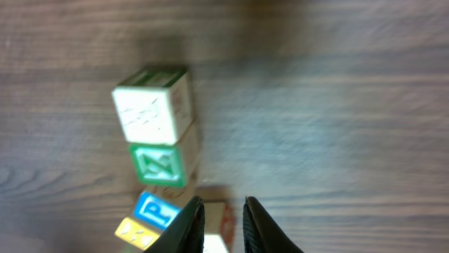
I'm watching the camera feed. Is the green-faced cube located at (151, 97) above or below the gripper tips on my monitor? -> The green-faced cube located at (151, 97) appears above the gripper tips in the picture.
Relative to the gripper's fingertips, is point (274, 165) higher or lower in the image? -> In the image, point (274, 165) appears higher than the gripper's fingertips.
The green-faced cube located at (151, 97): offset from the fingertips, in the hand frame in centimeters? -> That's 3.3cm left, 3.9cm up and 3.0cm forward.
